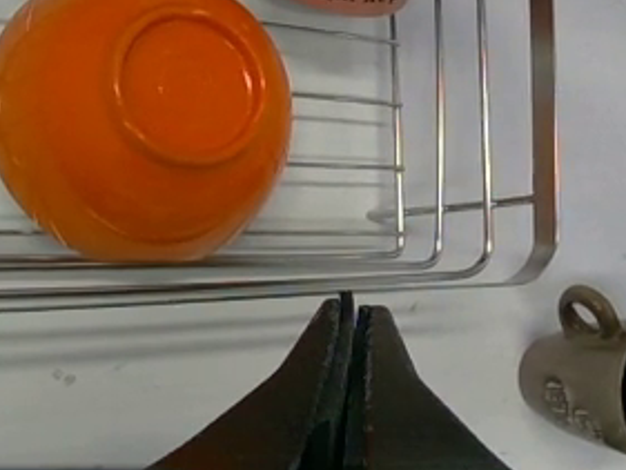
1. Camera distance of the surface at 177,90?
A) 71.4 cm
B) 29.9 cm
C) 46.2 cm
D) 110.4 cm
B
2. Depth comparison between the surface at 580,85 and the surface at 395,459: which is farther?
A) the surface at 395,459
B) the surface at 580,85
B
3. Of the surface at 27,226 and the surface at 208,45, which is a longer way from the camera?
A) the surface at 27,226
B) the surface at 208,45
A
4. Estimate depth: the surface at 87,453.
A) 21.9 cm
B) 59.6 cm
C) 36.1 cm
C
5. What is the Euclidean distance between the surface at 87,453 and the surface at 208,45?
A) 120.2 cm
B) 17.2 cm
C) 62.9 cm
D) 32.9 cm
B
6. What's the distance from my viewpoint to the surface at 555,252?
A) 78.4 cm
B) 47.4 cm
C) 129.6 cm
B
